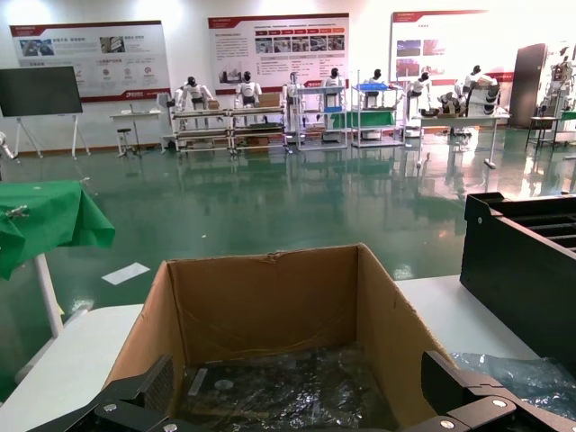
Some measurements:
(1) Report the depth value at the spot at [254, 272]. A rough figure will do.
Solution: 0.4 m
(2) Any box in view?
Solution: Yes
(3) What distance is the spot at [144, 252] from the camera at? A rough figure will do.
Solution: 2.6 m
